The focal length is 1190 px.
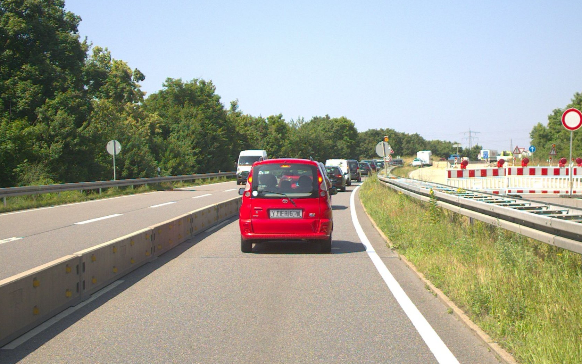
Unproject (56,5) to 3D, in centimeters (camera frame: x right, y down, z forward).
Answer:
(-1347, -1008, 6850)

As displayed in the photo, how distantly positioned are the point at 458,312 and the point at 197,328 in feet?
9.22

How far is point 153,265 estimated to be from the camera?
18.0 m

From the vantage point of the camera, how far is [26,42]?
218 ft

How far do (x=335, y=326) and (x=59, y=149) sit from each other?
170 ft

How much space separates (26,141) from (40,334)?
50.8 metres

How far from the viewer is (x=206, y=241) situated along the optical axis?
2368cm

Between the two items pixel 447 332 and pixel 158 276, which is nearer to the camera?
pixel 447 332

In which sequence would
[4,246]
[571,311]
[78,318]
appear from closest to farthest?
[571,311], [78,318], [4,246]

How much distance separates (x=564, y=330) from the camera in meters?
9.51

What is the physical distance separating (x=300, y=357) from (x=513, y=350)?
1.69 m

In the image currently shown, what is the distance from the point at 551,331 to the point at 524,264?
152 inches

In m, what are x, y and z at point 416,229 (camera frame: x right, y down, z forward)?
(2.56, 0.97, 24.26)

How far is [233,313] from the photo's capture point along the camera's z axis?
1235cm

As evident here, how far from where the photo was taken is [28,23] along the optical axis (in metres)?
63.8

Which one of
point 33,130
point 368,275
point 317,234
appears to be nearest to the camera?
point 368,275

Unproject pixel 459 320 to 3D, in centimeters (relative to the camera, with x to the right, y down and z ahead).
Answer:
(168, 137, 1183)

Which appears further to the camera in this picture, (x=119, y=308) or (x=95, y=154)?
(x=95, y=154)

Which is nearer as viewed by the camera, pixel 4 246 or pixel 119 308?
pixel 119 308

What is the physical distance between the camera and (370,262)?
1883 centimetres

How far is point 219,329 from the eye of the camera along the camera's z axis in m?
11.3

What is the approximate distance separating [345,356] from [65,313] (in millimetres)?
3630

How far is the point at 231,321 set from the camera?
11.7m
